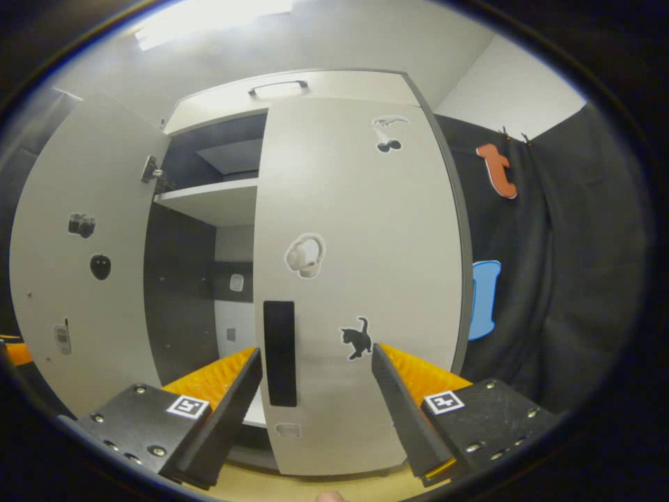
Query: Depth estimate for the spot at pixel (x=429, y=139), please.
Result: Its depth is about 28.4 centimetres.
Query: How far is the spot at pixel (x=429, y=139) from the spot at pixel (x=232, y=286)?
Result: Roughly 59.0 centimetres.
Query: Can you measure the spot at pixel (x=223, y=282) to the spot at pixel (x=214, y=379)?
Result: Roughly 52.1 centimetres.
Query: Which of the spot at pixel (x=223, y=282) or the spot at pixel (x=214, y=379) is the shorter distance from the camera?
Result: That's the spot at pixel (x=214, y=379).
